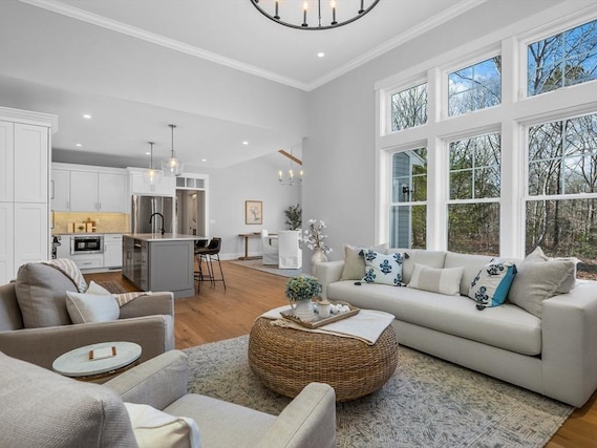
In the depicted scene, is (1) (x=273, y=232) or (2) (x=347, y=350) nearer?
(2) (x=347, y=350)

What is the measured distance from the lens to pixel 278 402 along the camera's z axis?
2.10 metres

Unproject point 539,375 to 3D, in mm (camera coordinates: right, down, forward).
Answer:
(1629, 1020, 2159)

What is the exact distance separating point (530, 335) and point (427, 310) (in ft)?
2.46

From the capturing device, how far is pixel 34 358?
174 cm

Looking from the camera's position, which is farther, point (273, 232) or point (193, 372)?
point (273, 232)

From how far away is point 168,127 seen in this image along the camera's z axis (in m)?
5.51

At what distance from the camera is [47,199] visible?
3.85 m

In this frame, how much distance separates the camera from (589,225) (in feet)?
9.62

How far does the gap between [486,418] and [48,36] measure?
17.6 feet

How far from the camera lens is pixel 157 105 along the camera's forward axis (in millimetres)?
4247

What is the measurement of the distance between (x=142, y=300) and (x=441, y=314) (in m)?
2.39

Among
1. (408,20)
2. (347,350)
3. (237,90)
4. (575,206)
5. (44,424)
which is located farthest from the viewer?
(237,90)

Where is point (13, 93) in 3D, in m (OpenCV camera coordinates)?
(-3.49, -1.59, 3.90)

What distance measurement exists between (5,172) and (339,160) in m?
4.35

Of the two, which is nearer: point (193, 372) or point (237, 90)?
point (193, 372)

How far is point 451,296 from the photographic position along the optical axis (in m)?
3.02

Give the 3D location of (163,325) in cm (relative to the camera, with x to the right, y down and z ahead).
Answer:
(-85, 64, 200)

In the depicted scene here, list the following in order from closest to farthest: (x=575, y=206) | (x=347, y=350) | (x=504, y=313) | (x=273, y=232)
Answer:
1. (x=347, y=350)
2. (x=504, y=313)
3. (x=575, y=206)
4. (x=273, y=232)

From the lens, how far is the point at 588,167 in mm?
2932

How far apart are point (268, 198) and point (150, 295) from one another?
8.82 metres

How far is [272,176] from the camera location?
11256 mm

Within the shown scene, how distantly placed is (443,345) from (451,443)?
1036mm
